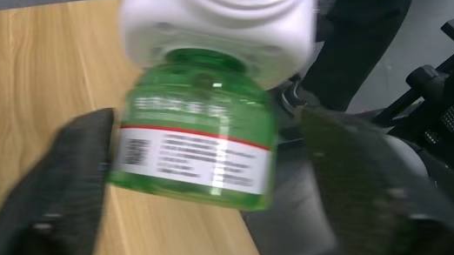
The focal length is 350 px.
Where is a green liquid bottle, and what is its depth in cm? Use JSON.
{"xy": [195, 138], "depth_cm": 7.4}
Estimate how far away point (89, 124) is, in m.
0.08
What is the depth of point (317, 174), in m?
0.08
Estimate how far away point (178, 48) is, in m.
0.08
